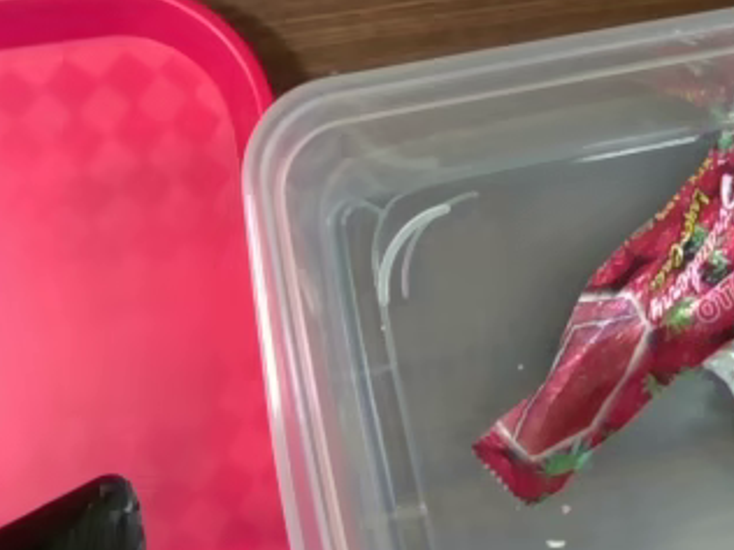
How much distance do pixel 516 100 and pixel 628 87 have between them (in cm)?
3.2

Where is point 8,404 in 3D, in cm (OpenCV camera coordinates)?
(-10.6, 3.9, 25.1)

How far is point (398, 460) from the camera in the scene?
246 mm

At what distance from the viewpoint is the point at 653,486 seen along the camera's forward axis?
24.7cm

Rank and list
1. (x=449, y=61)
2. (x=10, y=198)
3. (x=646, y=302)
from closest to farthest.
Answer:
(x=449, y=61) → (x=646, y=302) → (x=10, y=198)

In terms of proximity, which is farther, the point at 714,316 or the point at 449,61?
the point at 714,316

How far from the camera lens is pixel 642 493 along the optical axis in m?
0.247

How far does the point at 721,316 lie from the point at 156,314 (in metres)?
0.180

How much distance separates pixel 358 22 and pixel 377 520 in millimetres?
162

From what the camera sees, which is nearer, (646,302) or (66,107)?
(646,302)

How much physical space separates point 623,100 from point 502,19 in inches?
2.80

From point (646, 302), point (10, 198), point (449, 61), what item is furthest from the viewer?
point (10, 198)

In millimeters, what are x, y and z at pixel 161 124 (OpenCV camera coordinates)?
(-64, -48, 253)

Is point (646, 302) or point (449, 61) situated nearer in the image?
point (449, 61)

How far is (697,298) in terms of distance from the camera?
0.761 feet

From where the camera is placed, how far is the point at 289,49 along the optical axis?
25.5 centimetres

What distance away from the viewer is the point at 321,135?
152 millimetres

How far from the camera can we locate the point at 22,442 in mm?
250

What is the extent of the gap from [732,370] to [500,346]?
0.251 feet

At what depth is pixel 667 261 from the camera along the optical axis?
232 millimetres

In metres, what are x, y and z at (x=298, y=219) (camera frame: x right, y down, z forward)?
(-0.013, -0.012, 0.158)

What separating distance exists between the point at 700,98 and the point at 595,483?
0.429 ft

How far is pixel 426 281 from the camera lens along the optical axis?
0.814 feet
